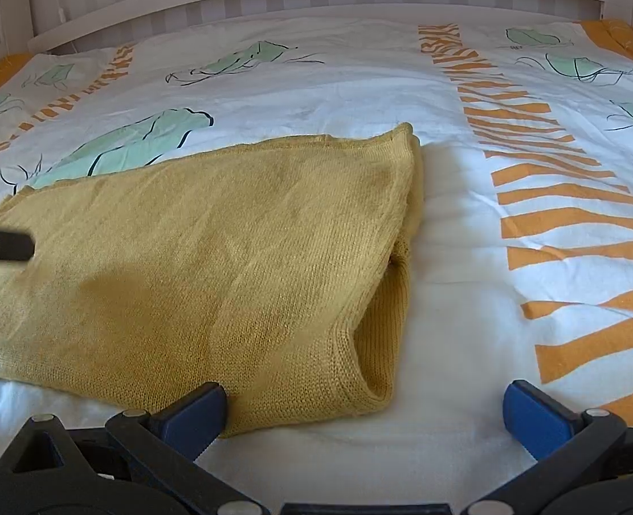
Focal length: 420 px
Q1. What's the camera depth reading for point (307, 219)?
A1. 22.7 cm

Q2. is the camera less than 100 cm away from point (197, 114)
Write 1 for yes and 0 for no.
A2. 1

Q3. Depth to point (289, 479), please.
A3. 11.2 cm

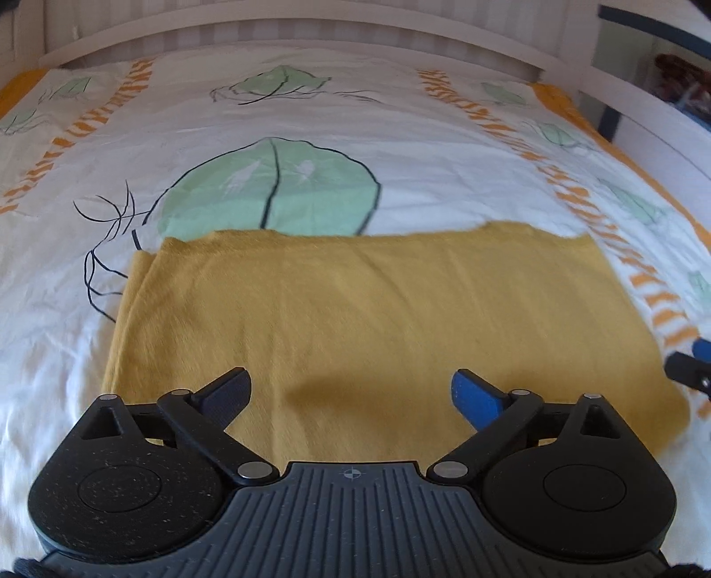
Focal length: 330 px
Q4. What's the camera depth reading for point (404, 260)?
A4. 25.2 cm

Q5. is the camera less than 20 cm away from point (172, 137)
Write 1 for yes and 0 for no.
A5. 0

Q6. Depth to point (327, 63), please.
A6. 76.1 cm

